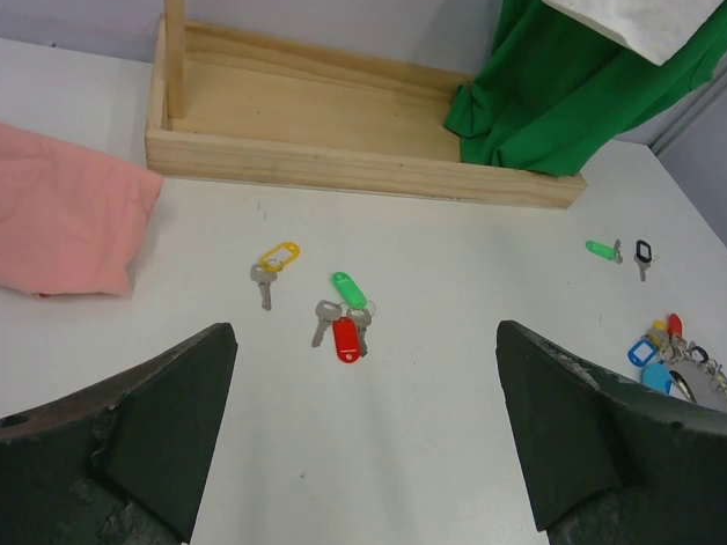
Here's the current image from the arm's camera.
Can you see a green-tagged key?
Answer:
yes
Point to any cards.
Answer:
cards not found
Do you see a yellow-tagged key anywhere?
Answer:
yes
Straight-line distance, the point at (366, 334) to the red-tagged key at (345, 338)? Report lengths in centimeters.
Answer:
2.4 cm
